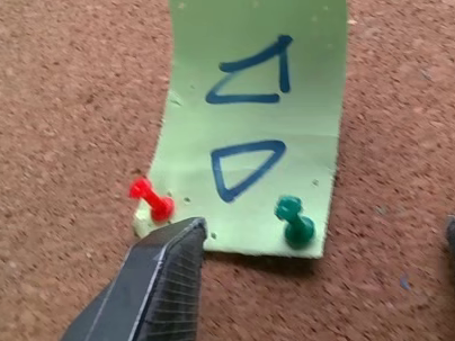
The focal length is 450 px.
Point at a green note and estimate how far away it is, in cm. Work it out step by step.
Pixel: (257, 116)
Edges: (165, 100), (339, 127)
Size in the image = √((339 − 165)² + (127 − 100)²) = 176 px
True size ≈ 5.2 cm
Depth = focal length × true size ÷ size in the image = 450 × 5.2 ÷ 176 = 13.3 cm
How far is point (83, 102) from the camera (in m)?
0.14
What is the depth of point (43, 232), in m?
0.12
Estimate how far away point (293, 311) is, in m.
0.10
